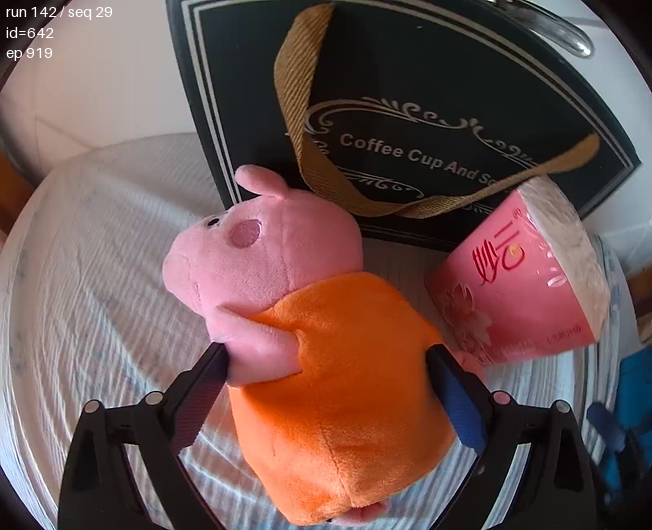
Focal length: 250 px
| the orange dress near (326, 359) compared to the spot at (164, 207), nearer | orange dress near (326, 359) |
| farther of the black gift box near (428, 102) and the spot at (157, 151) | spot at (157, 151) |
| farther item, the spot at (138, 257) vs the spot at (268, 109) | spot at (138, 257) |
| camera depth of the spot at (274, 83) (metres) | 0.068 |
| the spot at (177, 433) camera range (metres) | 0.054 |
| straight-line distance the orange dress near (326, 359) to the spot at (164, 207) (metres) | 0.175 |
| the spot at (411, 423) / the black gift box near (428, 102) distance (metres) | 0.119 |
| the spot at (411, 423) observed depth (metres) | 0.078 |
